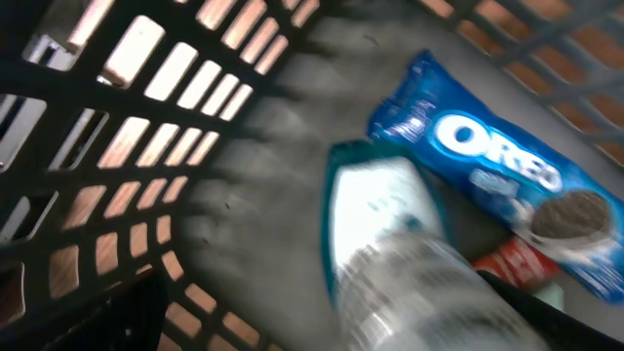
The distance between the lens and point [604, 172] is 20 centimetres.
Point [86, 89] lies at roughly 10 centimetres from the camera.
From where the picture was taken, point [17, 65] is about 8 centimetres away.
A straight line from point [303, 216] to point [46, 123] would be 15 centimetres long.
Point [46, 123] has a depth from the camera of 9 centimetres.
